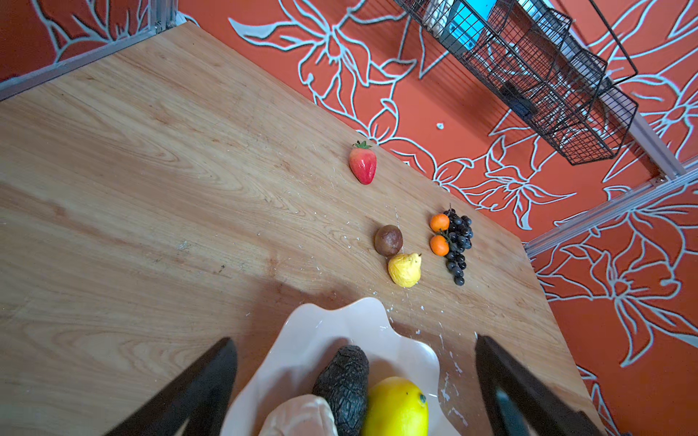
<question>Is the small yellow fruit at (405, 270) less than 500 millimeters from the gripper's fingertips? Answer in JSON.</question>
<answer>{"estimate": true}</answer>
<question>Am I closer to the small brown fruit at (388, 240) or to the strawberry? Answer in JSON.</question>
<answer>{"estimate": "small brown fruit"}</answer>
